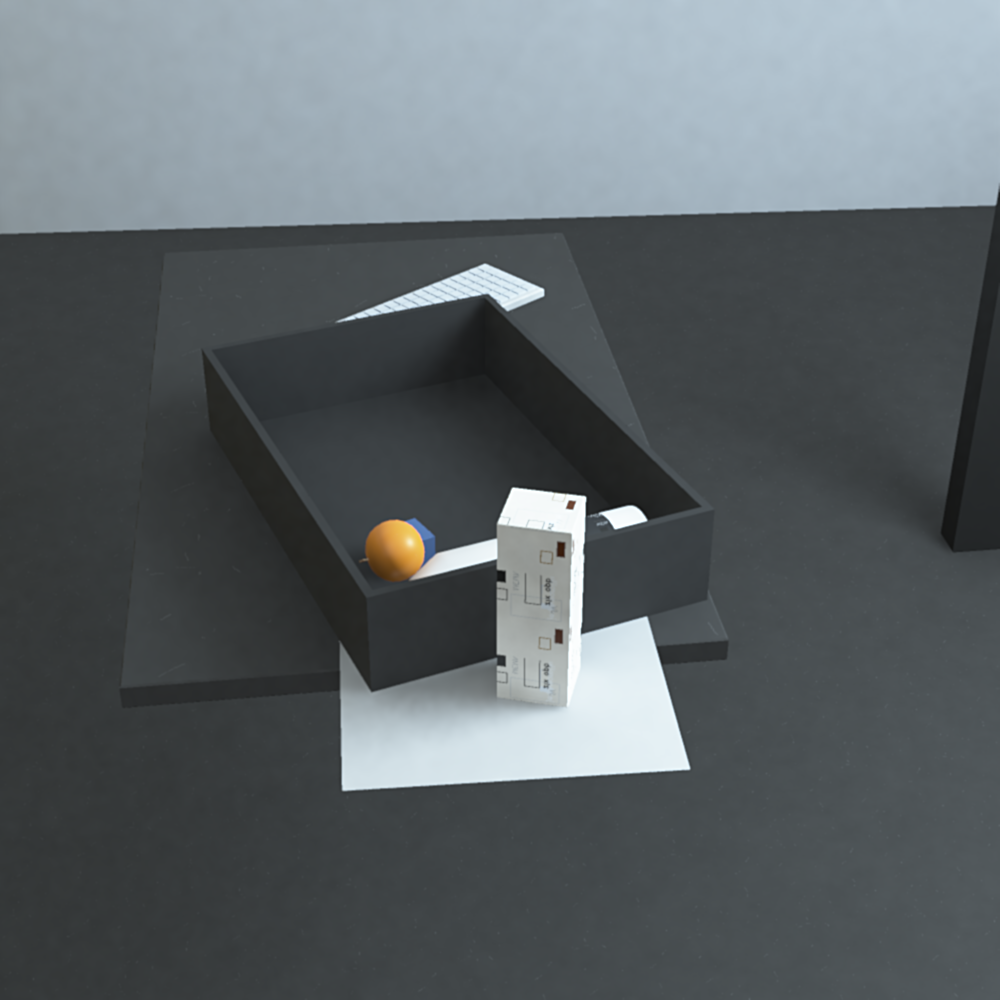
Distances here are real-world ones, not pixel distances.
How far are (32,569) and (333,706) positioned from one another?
0.719 meters

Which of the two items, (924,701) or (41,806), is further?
(924,701)

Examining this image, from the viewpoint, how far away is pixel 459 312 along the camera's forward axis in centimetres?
224.3

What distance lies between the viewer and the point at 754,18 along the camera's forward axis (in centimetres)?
429.5

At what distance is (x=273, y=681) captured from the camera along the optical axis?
1750 millimetres

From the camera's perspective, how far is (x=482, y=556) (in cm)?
177.3

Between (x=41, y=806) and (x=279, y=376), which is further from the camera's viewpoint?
(x=41, y=806)

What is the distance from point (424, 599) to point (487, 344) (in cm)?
66.9

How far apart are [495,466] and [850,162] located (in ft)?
9.028

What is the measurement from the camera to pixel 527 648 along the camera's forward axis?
65.77 inches

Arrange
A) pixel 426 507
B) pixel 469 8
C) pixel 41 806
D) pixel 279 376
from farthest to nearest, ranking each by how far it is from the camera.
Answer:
pixel 469 8, pixel 41 806, pixel 279 376, pixel 426 507

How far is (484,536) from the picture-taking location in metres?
1.963

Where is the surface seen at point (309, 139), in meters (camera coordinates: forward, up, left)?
(4.376, 0.948, 0.501)

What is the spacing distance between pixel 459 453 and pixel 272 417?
0.265 meters

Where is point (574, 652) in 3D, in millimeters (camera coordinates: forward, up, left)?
(1700, -156, -76)

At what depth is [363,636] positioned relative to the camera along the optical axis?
5.576ft

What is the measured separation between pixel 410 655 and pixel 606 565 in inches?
9.09

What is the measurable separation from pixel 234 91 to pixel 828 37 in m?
1.549

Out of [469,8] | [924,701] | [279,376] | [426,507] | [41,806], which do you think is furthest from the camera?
[469,8]

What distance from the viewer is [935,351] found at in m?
3.869

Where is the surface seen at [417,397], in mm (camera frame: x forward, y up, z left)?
(2253, 139, 112)

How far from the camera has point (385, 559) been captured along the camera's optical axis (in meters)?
1.754
